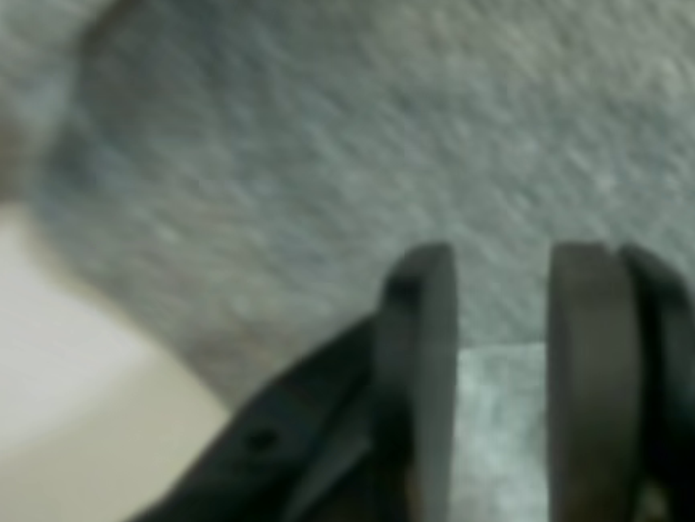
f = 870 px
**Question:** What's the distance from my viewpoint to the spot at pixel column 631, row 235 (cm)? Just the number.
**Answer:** 15.0

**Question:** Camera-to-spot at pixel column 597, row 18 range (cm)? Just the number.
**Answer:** 13.9

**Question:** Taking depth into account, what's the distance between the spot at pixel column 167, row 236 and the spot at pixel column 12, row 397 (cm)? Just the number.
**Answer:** 6.3

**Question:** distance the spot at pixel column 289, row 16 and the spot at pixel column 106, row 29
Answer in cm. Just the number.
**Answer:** 3.4

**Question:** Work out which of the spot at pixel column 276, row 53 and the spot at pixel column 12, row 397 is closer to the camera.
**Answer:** spot at pixel column 276, row 53

